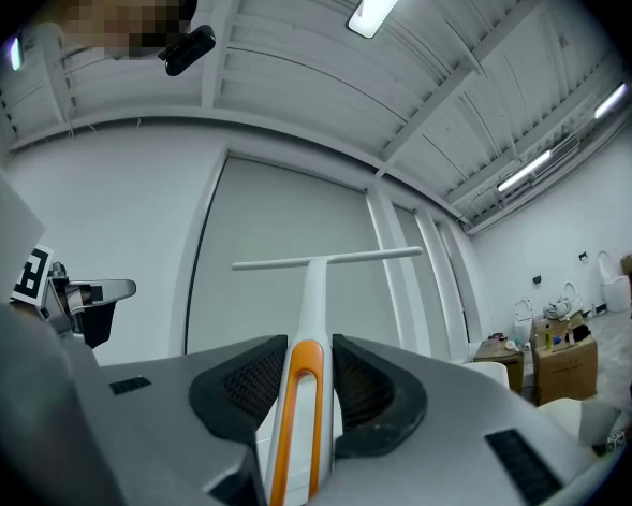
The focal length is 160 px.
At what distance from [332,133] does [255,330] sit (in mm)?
1823

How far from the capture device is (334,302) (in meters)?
1.09

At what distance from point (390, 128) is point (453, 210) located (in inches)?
76.59

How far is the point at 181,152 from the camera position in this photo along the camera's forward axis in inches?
33.97

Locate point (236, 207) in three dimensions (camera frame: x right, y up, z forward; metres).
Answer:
(-0.553, 0.317, 1.041)

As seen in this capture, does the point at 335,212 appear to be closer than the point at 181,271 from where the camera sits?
No

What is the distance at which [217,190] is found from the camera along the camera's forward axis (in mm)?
1024

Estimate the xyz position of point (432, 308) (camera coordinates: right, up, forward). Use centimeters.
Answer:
(127.6, -60.3, 150.6)

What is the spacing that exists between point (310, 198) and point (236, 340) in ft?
3.95

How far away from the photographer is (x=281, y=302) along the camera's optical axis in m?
0.93

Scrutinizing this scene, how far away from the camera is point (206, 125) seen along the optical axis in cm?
104.6

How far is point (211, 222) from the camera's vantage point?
0.92m

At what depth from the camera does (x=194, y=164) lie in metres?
0.87

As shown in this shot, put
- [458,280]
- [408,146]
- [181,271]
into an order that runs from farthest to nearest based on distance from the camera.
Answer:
[458,280], [408,146], [181,271]

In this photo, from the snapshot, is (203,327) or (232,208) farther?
(232,208)

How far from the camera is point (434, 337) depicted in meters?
1.35

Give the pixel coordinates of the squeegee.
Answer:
(312, 286)

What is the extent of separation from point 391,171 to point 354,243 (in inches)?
41.07
